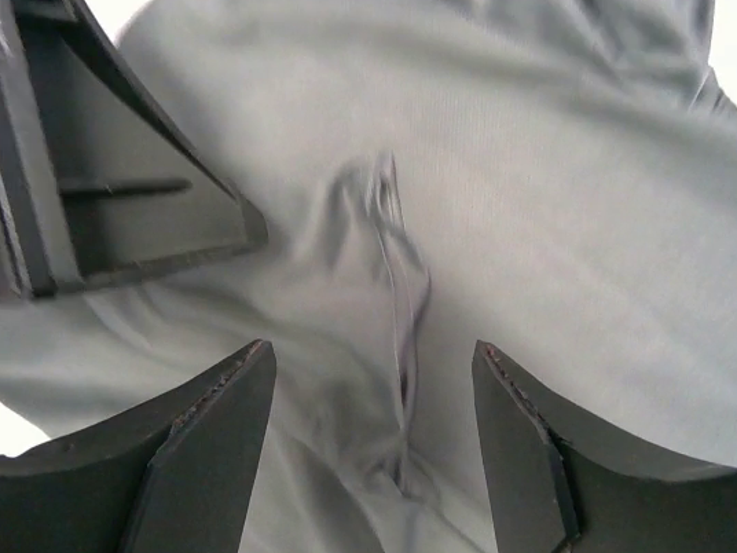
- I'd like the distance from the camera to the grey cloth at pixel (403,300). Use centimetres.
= 22.6
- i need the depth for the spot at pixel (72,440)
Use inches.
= 3.2
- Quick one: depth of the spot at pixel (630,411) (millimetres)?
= 209
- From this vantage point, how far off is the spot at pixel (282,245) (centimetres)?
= 23.6
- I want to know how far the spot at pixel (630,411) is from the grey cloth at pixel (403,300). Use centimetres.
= 10.2
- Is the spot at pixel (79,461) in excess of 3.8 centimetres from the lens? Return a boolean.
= True
